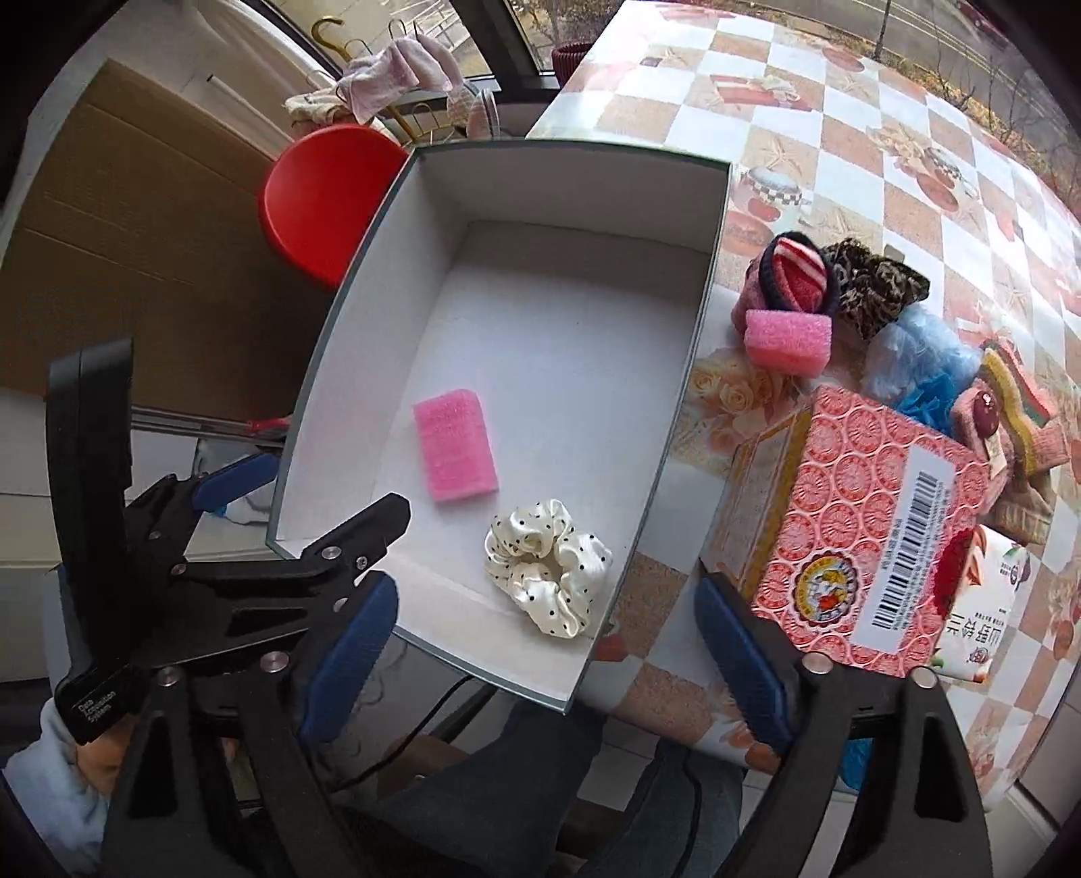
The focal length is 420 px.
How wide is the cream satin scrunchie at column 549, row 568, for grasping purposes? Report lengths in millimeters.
72

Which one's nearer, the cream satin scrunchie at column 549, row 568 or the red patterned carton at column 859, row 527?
red patterned carton

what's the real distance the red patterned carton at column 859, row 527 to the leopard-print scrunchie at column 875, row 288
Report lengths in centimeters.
17.7

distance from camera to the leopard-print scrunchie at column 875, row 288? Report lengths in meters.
0.171

